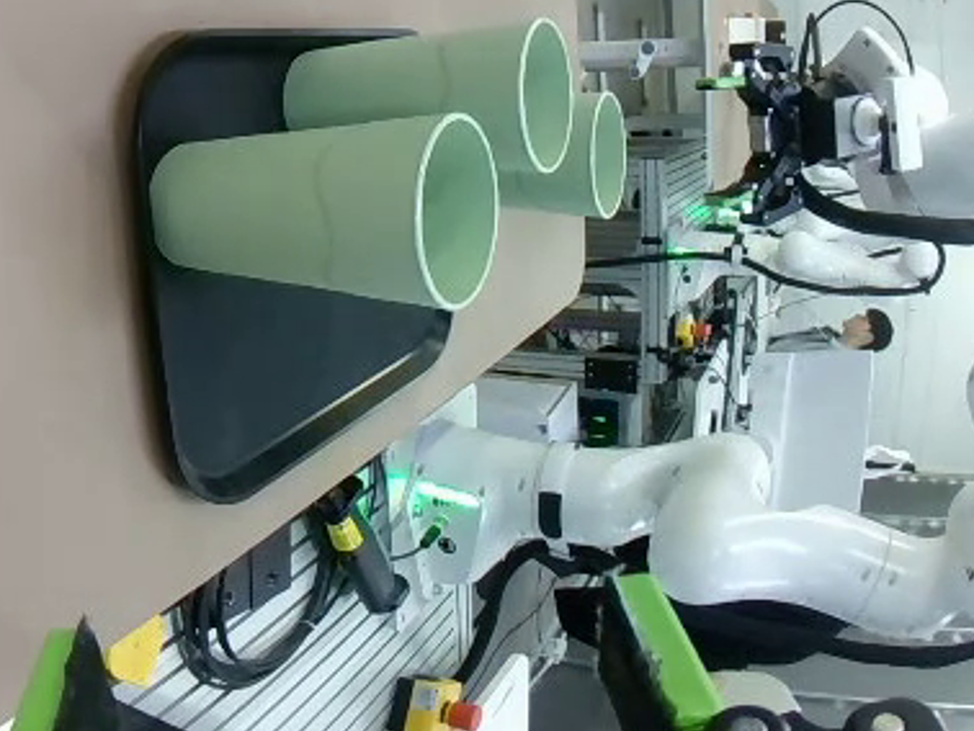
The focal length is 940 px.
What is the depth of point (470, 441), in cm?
106.0
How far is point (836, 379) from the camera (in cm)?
241.8
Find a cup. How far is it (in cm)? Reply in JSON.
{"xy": [508, 75], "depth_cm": 47.0}
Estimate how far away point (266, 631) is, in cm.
82.7
